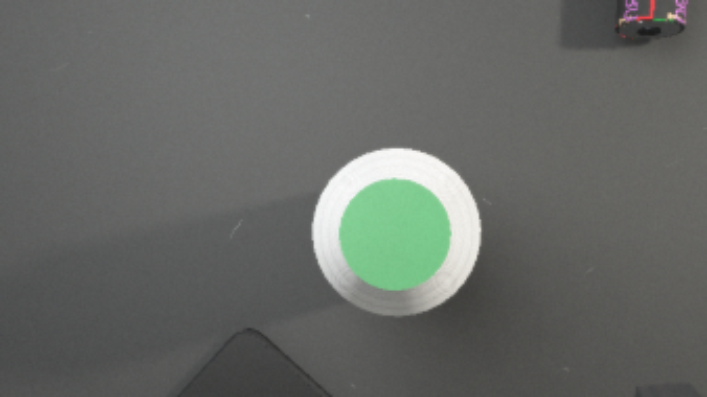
Prompt: What's nearer the camera in this picture, the spot at pixel column 47, row 395 or the bottle seen at column 396, row 232?
Response: bottle seen at column 396, row 232

Prompt: the spot at pixel column 609, row 345 further than 0.2 m from cam
Yes or no?
Response: yes

Prompt: Tell me how far into the scene the spot at pixel column 553, row 289 sits, measured from the camera. I need it in m. Leave out the unit.
Response: 0.345

